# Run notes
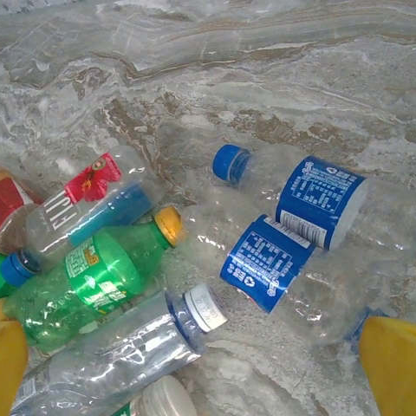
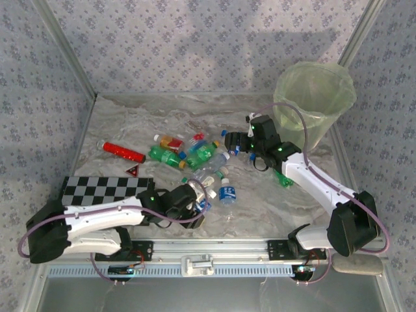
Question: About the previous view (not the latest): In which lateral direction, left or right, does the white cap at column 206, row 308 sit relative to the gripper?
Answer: right

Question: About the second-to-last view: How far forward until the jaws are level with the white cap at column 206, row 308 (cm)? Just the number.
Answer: 11.0

